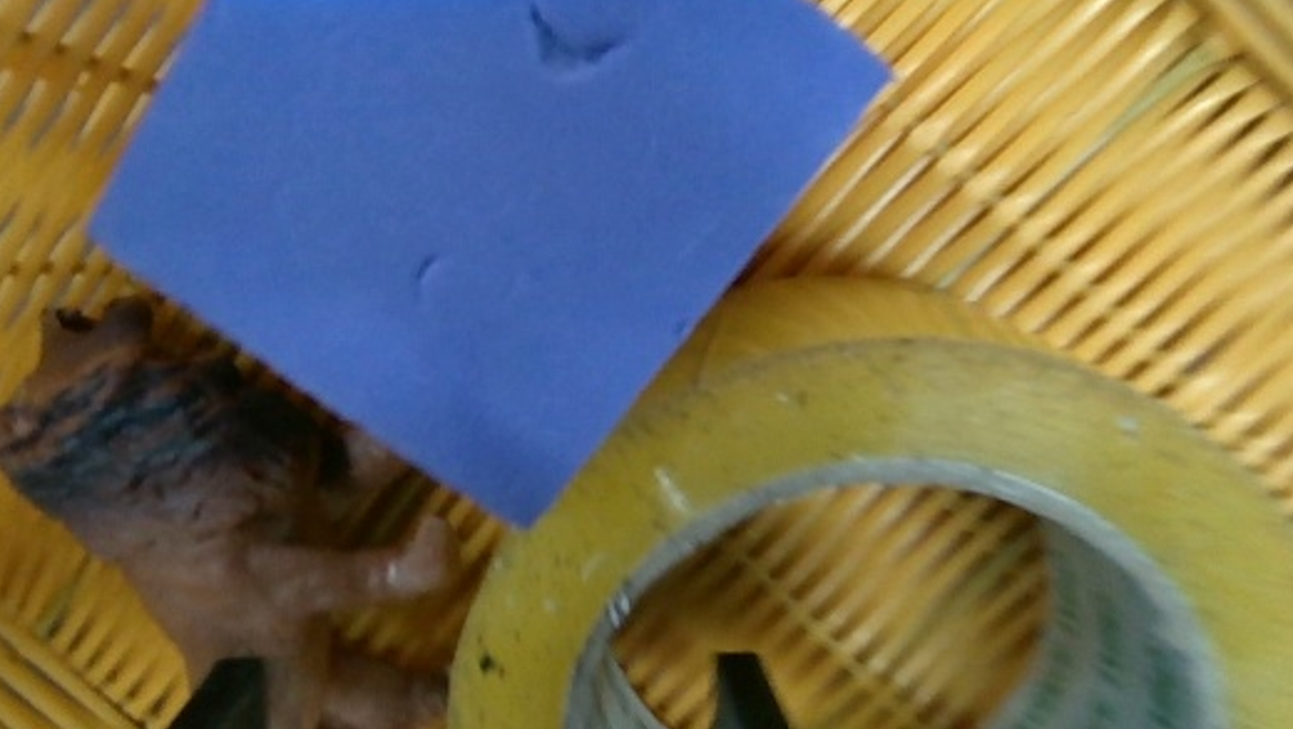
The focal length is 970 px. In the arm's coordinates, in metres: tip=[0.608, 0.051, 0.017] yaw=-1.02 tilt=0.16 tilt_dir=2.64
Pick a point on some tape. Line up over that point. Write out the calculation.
Tape: pixel (545, 605)
Spot straight below the gripper: (492, 685)
Error right in the picture ≈ 0.015 m
Error up in the picture ≈ 0.034 m
Picture right, in the arm's axes = (cos(yaw), sin(yaw)) = (cos(-1.02), sin(-1.02)) = (0.523, -0.852)
Picture up, in the arm's axes = (-sin(yaw), cos(yaw)) = (0.852, 0.523)
Move = error right × picture right + error up × picture up = 0.015 × (0.523, -0.852) + 0.034 × (0.852, 0.523) = (0.037, 0.005) m
Goal = tip + move = (0.608, 0.051) + (0.037, 0.005) = (0.645, 0.056) m
Distance to move = √(0.037² + 0.005²) = 0.037 m
Lined up before the move (within 0.02 m)? 0.037 ≥ 0.02, so no
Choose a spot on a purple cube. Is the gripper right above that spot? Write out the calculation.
Purple cube: pixel (476, 210)
Spot straight below the gripper: (492, 685)
Error right in the picture ≈ 0.012 m
Error up in the picture ≈ 0.084 m
Picture right, in the arm's axes = (cos(yaw), sin(yaw)) = (cos(-1.02), sin(-1.02)) = (0.523, -0.852)
Picture up, in the arm's axes = (-sin(yaw), cos(yaw)) = (0.852, 0.523)
Move = error right × picture right + error up × picture up = 0.012 × (0.523, -0.852) + 0.084 × (0.852, 0.523) = (0.078, 0.034) m
Goal = tip + move = (0.608, 0.051) + (0.078, 0.034) = (0.686, 0.085) m
Distance to move = √(0.078² + 0.034²) = 0.085 m
Lined up (within 0.02 m)? 0.085 ≥ 0.02, so no
